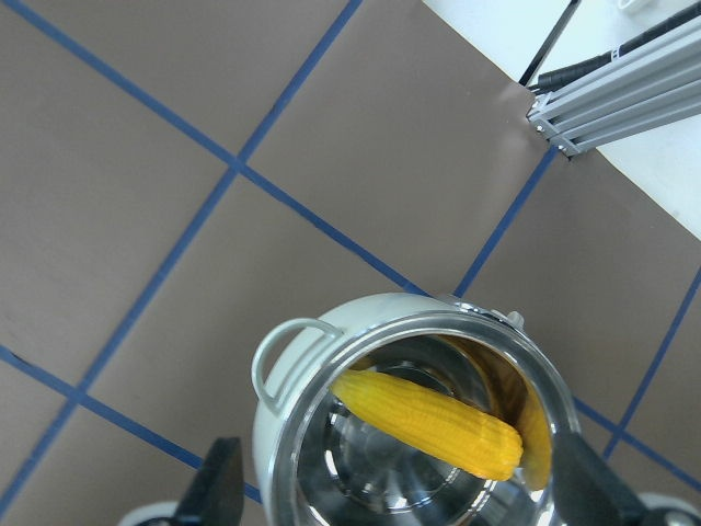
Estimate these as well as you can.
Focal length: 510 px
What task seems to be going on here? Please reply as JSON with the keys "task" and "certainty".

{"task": "picking up an item from a pot or placing it inside", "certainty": "moderate"}

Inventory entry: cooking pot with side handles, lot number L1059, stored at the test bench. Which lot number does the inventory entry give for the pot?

The inventory entry gives the lot number as L1059.

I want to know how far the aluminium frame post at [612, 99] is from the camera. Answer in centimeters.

42.5 cm

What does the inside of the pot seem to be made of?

The inside of the pot looks like shiny metal, probably stainless steel.

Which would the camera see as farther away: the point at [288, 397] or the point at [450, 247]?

the point at [450, 247]

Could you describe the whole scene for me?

A pot with a pale outside and a shiny inside sits on a brown surface marked with crossing blue lines, and a yellow object that looks like a corn cob lies in it. Dark, blurry gripper parts show along the bottom edge. In the upper right there is a silver metal post with a black cable beside it, against a white area.

